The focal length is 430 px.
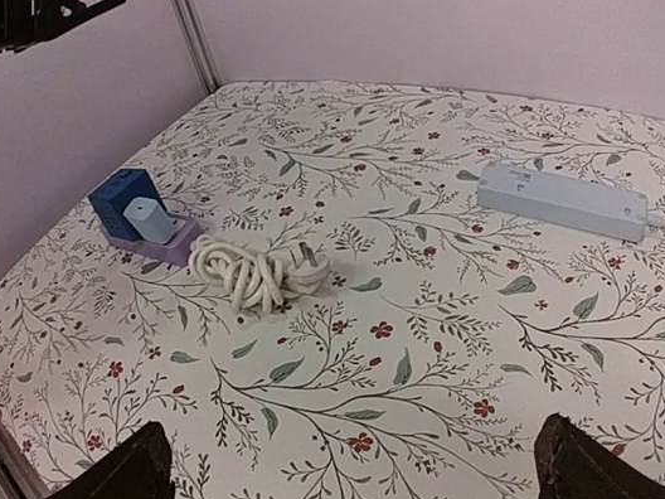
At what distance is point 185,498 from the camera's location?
0.269 m

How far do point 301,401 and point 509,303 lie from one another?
0.598 feet

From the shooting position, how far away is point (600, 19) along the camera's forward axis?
16.31 inches

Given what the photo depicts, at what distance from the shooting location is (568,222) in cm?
36.4

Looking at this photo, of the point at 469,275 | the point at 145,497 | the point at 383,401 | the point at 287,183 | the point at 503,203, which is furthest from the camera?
the point at 287,183

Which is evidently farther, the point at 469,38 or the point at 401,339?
the point at 469,38

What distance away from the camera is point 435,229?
0.408m

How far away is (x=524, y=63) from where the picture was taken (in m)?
0.519

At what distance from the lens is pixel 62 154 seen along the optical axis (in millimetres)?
625

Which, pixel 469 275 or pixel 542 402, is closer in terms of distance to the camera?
pixel 542 402

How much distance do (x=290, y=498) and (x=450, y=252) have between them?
0.815 ft

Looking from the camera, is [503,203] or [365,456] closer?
[365,456]

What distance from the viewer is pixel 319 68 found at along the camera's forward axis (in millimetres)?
712

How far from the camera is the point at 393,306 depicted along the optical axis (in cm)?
35.5

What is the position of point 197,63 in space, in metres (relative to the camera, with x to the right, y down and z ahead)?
(-0.288, -0.387, 0.816)

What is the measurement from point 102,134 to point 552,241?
72.9 cm

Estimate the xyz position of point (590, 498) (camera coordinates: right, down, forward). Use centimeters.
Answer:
(5.1, 5.1, 6.6)

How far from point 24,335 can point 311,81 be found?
2.030 feet

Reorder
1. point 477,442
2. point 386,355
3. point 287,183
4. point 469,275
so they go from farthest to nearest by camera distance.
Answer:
point 287,183, point 469,275, point 386,355, point 477,442

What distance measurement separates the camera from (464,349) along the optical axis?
0.311m

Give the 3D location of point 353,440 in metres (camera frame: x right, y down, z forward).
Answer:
(0.014, 0.133, 0.281)

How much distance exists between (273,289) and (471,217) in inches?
8.04

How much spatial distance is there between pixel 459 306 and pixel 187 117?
638 millimetres
